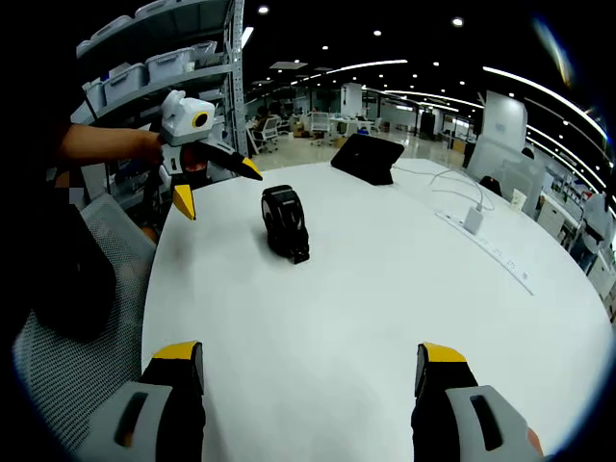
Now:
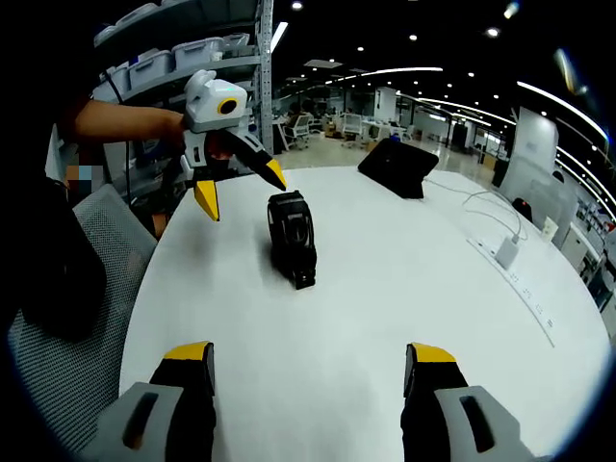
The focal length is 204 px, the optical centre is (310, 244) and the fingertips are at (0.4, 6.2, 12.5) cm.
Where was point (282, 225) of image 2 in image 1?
[278, 211]
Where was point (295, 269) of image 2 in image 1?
[292, 248]
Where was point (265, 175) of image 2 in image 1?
[243, 172]
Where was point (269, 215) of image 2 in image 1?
[265, 205]
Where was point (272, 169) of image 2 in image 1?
[249, 166]
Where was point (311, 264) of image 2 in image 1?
[304, 242]
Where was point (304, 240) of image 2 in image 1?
[297, 222]
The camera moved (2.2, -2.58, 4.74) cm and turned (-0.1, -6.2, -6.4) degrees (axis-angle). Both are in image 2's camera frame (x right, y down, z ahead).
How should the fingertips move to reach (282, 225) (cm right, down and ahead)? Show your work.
Same point in image 1: (278, 211)
Lens distortion: small
Without the rotation = (278, 211) rotated by (0.1, 6.2, 6.4) degrees = (304, 209)
Disparity in x = 304 - 282 = 22 px
Pixels from centre = 304 - 310 = -6 px
Depth = (focal length * move right - pixels from centre * move ahead) / disparity = (204 * 2.2 - (-6) * 4.74) / 22 = (448.8 - (-28.44)) / 22 = 477.24 / 22 = 21.7 cm
Right of the camera = (x - centre x) * depth / focal length = (282 - 310) * 21.7 / 204 = -3.0 cm
Down from the camera = (y - centre y) * depth / focal length = (225 - 244) * 21.7 / 204 = -2.0 cm
Offset = (right, down, depth) - fingertips = (-3.0, -2.0, 21.7) - (0.4, 6.2, 12.5) = (-3.4, -8.2, 9.2) cm
Between the fingers? no
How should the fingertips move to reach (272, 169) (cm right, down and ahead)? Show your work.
Same point in image 1: (249, 166)
Lens distortion: small
Without the rotation = (249, 166) rotated by (0.1, 6.2, 6.4) degrees = (281, 162)
Disparity in x = 281 - 272 = 9 px, too small to triangulate
Depth by eye ~ 24.6 cm
Right of the camera ~ -4.8 cm
Down from the camera ~ -9.6 cm
Offset = (right, down, depth) - fingertips = (-4.8, -9.6, 24.6) - (0.4, 6.2, 12.5) = (-5.2, -15.8, 12.1) cm
Between the fingers? no
